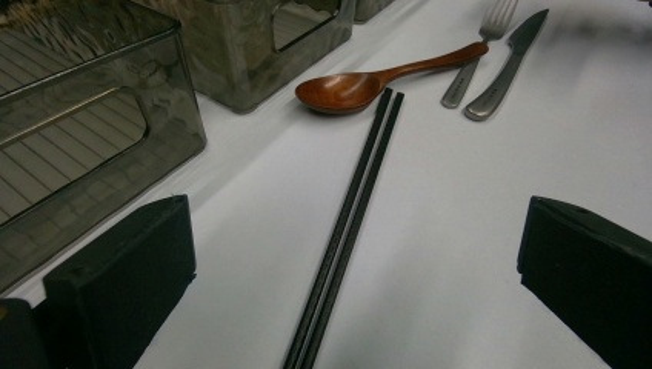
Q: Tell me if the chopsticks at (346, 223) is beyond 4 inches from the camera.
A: yes
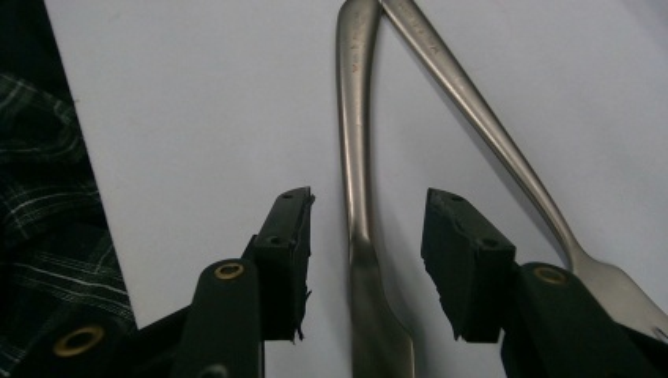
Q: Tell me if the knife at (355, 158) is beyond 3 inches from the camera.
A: yes
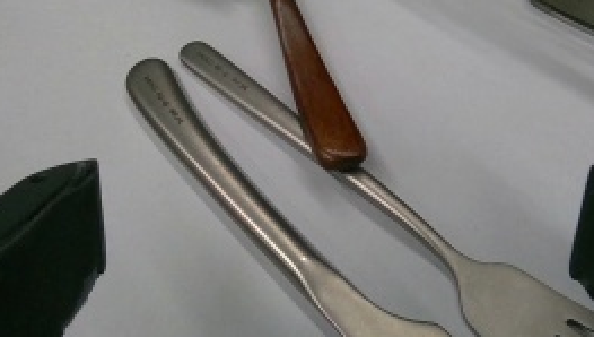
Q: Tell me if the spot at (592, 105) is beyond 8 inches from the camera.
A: no
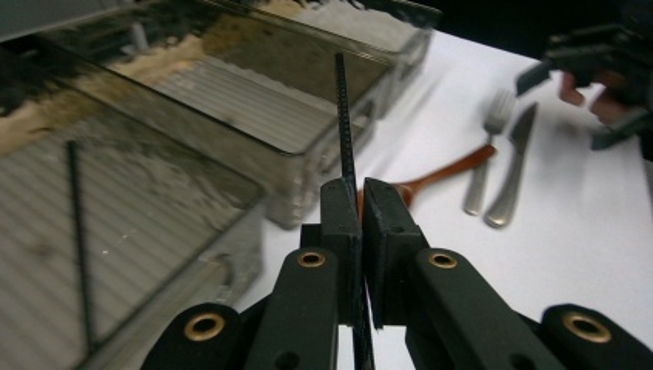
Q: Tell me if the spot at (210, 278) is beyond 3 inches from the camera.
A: yes
